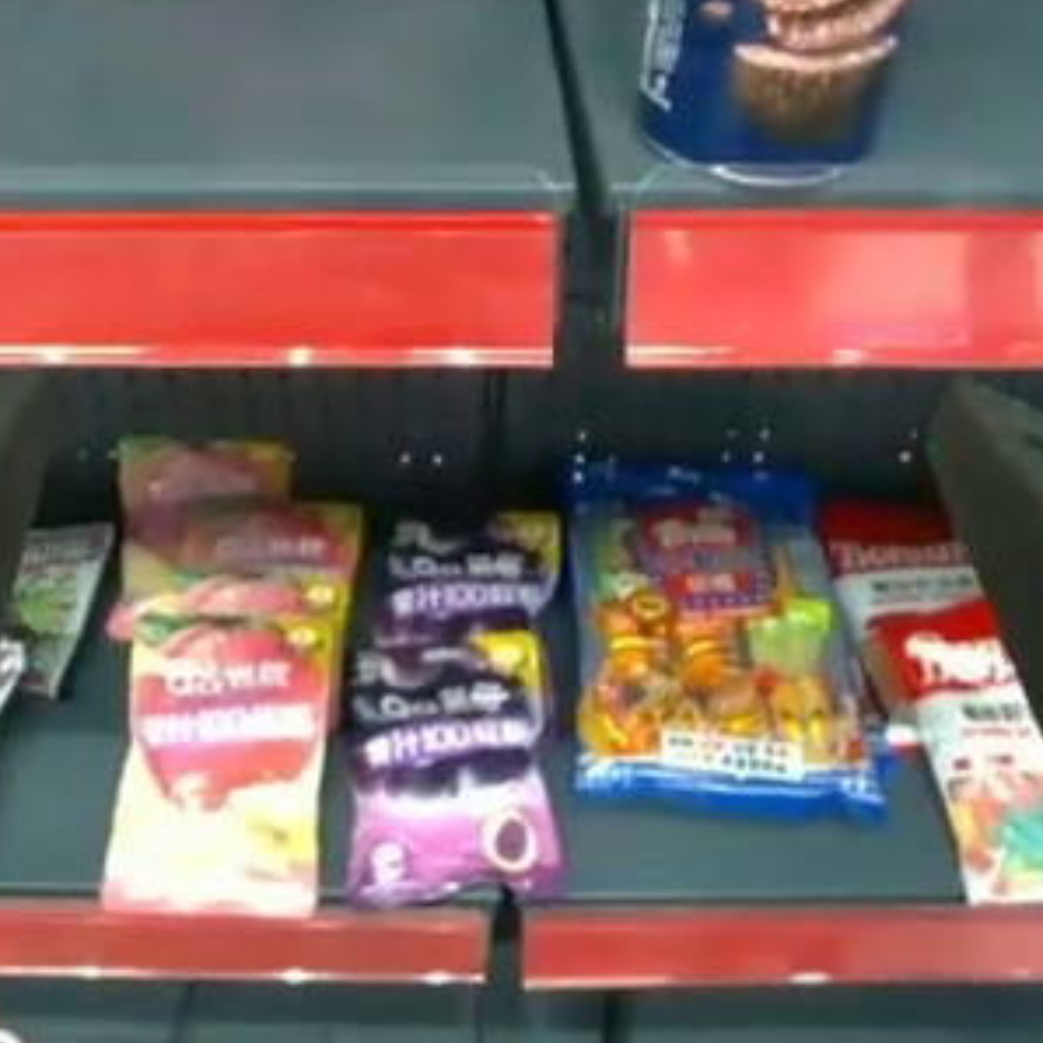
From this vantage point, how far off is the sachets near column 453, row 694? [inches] About 25.2 inches.
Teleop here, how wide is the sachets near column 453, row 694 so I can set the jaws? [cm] About 10.8 centimetres.
